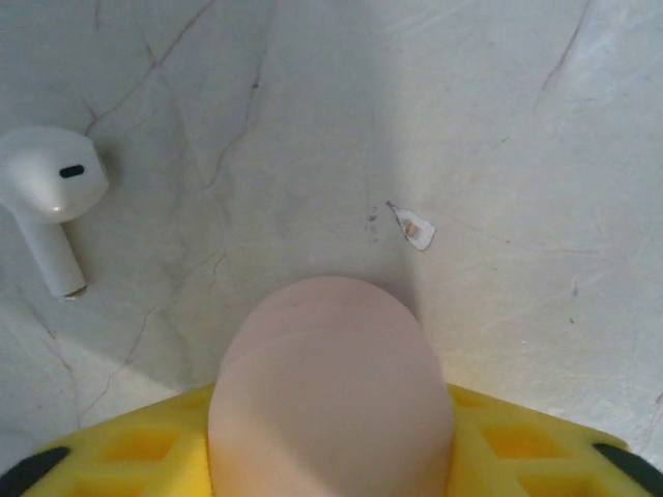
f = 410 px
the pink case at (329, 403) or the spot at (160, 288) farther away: spot at (160, 288)
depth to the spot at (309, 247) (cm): 7.9
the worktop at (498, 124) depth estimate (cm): 6.9
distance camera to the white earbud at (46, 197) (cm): 6.5
